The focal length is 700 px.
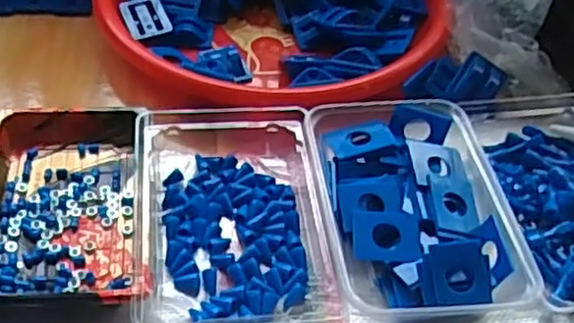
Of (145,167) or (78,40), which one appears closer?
(145,167)

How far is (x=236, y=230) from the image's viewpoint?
0.46 meters

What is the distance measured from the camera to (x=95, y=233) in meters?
0.45

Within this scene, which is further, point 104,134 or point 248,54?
point 248,54

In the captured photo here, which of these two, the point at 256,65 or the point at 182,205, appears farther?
the point at 256,65

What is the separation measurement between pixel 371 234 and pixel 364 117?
101mm

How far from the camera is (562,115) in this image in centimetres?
53.6

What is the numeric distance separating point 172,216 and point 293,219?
0.08 m

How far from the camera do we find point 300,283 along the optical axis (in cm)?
43.0

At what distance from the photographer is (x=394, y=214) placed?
45.3 cm

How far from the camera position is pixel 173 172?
0.48 metres

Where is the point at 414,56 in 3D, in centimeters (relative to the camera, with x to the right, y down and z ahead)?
(9.8, -8.2, 55.2)

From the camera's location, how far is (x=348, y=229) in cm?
44.2

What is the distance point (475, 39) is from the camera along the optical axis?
1.895ft

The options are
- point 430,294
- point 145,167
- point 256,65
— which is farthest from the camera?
point 256,65

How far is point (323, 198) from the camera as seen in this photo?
0.45 m

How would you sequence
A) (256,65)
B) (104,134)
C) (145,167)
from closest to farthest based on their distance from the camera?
(145,167) → (104,134) → (256,65)

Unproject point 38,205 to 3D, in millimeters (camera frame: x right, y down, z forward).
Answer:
(-165, 30, 455)

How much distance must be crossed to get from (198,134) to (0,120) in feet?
0.47

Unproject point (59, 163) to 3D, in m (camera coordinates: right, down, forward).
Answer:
(-0.161, 0.001, 0.485)

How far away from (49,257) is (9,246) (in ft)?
0.09

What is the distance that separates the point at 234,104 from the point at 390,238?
164mm

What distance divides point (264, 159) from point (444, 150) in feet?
0.41
